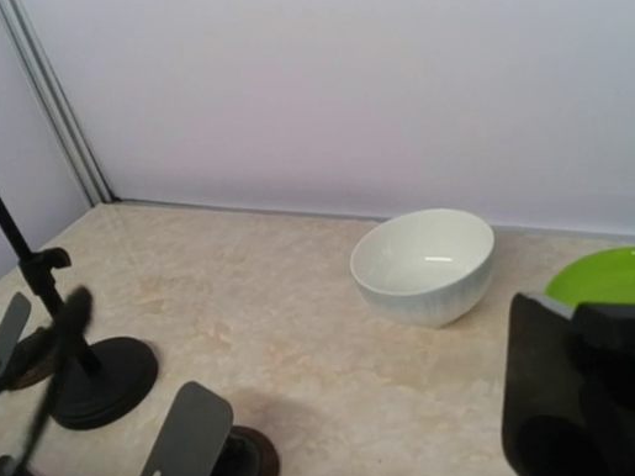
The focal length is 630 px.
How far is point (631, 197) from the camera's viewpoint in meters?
0.548

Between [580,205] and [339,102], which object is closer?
[580,205]

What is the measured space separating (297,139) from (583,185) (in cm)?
32.9

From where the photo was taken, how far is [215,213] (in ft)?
2.706

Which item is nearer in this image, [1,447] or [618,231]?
[1,447]

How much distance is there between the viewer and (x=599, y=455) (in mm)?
161

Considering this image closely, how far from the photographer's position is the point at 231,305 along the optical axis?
630 mm

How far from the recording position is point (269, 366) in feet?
1.750

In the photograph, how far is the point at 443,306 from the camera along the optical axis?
468mm

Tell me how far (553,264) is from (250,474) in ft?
1.042

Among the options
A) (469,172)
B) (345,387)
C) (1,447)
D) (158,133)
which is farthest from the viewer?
(158,133)

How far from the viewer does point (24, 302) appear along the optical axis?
62.1cm

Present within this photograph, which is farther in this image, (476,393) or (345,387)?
(345,387)

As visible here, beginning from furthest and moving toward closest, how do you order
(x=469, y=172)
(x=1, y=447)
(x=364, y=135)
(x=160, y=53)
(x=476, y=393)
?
1. (x=160, y=53)
2. (x=364, y=135)
3. (x=469, y=172)
4. (x=1, y=447)
5. (x=476, y=393)

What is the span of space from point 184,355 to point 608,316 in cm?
48.1

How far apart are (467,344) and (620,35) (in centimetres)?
28.3

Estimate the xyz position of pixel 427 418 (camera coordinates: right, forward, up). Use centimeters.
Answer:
(7.9, 43.7, -12.9)

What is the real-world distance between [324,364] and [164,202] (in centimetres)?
51.2

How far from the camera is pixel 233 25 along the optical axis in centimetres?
68.7

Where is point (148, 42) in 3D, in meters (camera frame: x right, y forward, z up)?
(-0.216, 0.775, 0.251)

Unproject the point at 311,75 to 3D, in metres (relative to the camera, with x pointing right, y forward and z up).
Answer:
(-0.007, 0.671, 0.176)

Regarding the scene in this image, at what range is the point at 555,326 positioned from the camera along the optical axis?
0.192 metres

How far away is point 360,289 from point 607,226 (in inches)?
10.50
